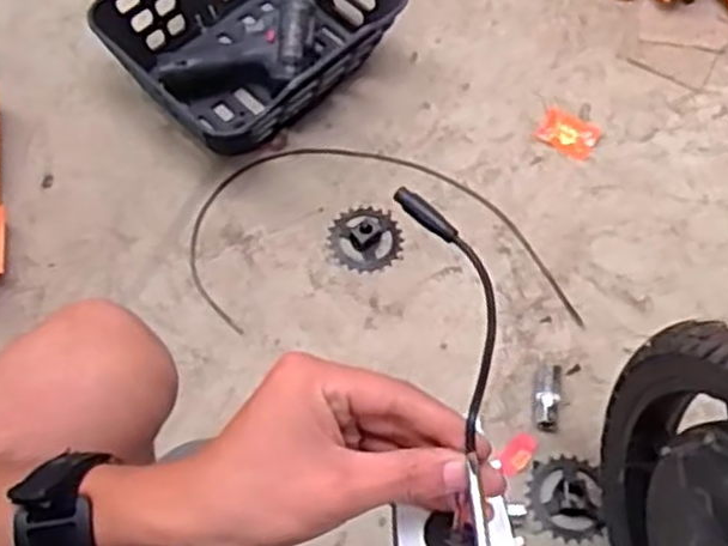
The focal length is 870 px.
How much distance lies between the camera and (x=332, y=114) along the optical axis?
1.113 m

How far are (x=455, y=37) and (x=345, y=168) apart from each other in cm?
25.9

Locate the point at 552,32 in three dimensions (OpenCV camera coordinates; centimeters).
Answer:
(25.5, -32.5, 118.8)

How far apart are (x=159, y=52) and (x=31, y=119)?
0.187m

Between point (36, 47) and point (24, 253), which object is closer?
point (24, 253)

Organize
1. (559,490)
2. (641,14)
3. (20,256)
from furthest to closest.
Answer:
1. (641,14)
2. (20,256)
3. (559,490)

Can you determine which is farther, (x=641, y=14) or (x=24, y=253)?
(x=641, y=14)

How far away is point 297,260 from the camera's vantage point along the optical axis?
1.018m

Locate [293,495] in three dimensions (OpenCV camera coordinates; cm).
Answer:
(-2.8, 9.0, 35.1)

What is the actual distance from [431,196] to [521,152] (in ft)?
0.444

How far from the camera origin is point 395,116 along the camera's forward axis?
1105 mm

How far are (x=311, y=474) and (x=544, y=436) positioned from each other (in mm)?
624

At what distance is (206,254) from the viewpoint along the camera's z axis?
1.011m

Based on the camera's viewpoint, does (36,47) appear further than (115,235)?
Yes

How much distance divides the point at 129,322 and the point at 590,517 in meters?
0.577

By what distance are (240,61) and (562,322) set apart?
1.661ft

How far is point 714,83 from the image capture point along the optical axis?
1164 millimetres

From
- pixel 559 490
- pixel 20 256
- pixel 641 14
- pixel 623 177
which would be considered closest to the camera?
pixel 559 490

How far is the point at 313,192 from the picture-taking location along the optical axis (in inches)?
41.57

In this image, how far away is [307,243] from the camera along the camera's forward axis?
1025mm

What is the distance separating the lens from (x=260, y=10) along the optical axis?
1.177m

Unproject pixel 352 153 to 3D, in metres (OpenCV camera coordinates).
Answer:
(-0.014, -0.149, 1.086)

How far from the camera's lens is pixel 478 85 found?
3.722ft
